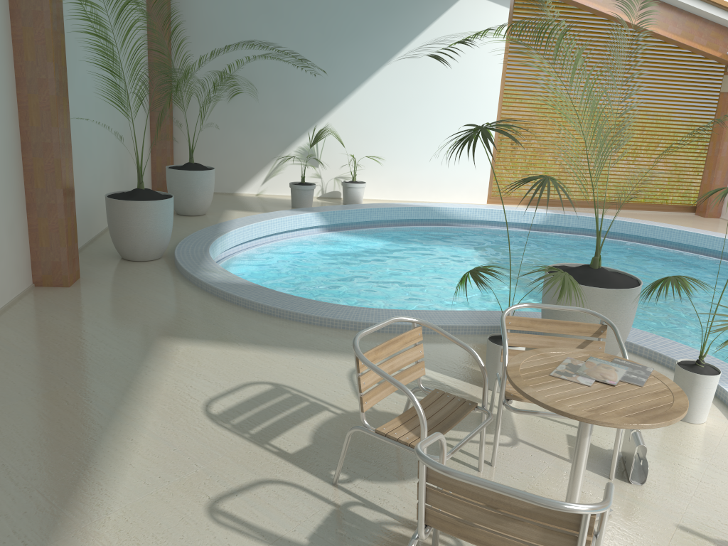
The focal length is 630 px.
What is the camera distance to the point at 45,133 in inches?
202

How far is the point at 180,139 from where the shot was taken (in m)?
10.3

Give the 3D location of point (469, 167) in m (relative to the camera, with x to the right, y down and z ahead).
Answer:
(1.84, -1.84, 11.01)

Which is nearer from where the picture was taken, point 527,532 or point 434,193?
point 527,532

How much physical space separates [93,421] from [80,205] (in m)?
3.93

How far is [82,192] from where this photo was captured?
6.73 m

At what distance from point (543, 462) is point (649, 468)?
21.8 inches

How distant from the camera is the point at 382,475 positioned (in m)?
3.08

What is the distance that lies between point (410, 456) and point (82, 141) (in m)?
5.22

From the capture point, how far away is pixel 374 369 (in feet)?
8.76

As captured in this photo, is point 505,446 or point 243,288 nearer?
point 505,446

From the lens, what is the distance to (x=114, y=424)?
3.38 m

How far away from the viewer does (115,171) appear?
799 centimetres

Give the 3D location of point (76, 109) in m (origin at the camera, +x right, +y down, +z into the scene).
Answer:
(-2.94, -1.67, 6.45)

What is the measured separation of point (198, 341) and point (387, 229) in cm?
573

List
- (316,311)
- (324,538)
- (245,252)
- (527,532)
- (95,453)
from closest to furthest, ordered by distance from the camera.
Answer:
(527,532)
(324,538)
(95,453)
(316,311)
(245,252)

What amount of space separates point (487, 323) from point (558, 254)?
4.39m

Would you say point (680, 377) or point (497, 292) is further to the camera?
point (497, 292)

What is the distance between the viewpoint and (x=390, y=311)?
17.0 feet

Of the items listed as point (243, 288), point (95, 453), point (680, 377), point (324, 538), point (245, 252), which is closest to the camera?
point (324, 538)

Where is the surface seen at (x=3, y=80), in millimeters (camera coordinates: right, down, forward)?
(-2734, -1460, 4787)

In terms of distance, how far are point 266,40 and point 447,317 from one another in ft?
22.2

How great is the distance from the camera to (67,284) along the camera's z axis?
5.48 m
